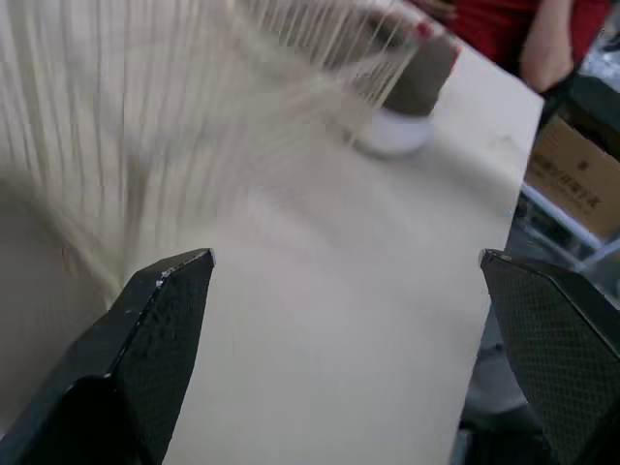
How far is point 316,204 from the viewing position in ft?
0.881

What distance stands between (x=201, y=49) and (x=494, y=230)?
12.04 inches

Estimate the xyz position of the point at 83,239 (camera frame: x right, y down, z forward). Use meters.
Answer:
(-0.111, 0.003, 0.184)

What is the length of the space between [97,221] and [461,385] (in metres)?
0.231

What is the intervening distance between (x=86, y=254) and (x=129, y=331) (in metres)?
0.144

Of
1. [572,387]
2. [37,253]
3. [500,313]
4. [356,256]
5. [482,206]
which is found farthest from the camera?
[482,206]

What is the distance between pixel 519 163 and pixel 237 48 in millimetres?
357

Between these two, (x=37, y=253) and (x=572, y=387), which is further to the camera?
(x=37, y=253)

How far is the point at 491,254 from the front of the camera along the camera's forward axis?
0.099m

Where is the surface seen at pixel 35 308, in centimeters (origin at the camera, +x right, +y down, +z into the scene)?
(-11.8, 3.2, 16.0)

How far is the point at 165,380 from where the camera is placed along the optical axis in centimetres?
7.0

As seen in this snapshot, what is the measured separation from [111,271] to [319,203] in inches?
5.53

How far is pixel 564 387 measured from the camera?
0.069 meters

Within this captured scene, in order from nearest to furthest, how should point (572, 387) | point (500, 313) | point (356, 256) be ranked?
point (572, 387), point (500, 313), point (356, 256)

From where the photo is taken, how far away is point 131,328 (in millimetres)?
61

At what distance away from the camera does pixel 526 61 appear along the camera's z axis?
92.7 cm

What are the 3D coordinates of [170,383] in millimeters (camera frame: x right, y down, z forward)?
(-27, 28, 72)

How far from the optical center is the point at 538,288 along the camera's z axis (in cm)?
7.7

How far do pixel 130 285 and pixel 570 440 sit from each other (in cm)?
8.4

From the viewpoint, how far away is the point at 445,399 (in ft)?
0.743

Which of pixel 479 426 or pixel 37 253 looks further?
pixel 479 426

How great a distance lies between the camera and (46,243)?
0.579 feet

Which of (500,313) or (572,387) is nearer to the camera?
(572,387)
